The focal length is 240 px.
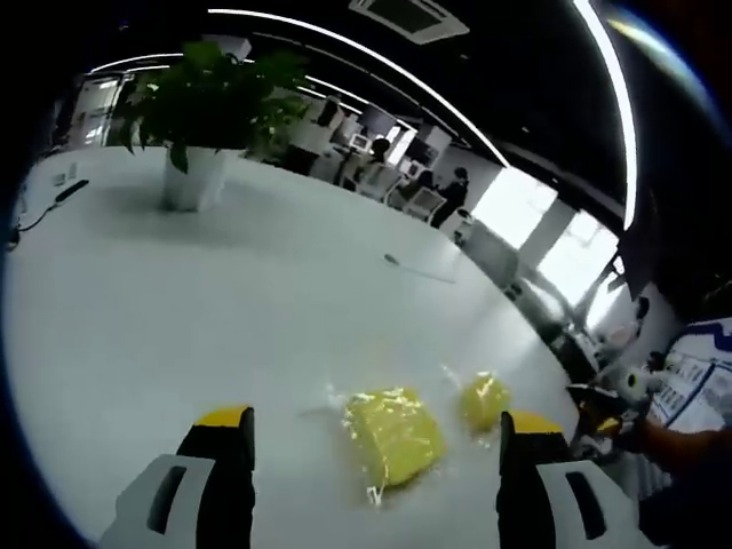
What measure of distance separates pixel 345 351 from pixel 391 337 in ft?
0.295

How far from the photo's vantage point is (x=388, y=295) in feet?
1.455

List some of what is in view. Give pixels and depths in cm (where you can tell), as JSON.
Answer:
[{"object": "potted plant", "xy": [201, 113]}, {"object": "larger block", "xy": [395, 434], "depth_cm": 18.3}, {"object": "smaller block", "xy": [484, 402], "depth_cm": 28.1}, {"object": "white table", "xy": [229, 296], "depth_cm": 24.8}]

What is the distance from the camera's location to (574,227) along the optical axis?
3.248m

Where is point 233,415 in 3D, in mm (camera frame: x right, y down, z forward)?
(-63, 52, 83)

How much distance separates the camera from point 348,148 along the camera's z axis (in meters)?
2.878

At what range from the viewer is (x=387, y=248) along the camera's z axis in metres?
0.628

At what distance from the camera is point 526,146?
312.1 cm

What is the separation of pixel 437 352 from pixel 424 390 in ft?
0.311

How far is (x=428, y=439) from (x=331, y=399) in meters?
0.103

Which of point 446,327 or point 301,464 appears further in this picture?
point 446,327

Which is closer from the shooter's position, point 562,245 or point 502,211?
point 562,245

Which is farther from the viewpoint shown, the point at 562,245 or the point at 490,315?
the point at 562,245

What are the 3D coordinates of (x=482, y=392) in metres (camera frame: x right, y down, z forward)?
(0.143, 0.133, 0.292)

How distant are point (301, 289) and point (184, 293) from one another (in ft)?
0.537

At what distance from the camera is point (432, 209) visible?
2969 mm

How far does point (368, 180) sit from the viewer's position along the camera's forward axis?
7.943 feet

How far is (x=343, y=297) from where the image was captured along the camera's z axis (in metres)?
0.368
